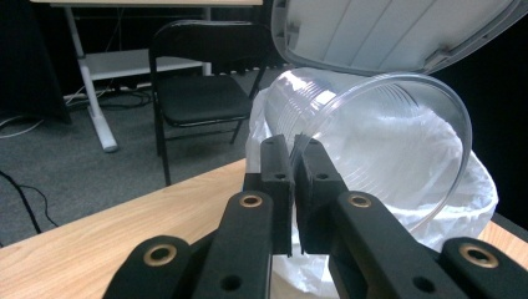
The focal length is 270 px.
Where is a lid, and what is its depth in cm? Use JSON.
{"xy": [365, 37], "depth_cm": 26.8}
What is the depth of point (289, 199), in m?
0.082
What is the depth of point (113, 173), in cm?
133.3
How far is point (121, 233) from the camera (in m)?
0.399
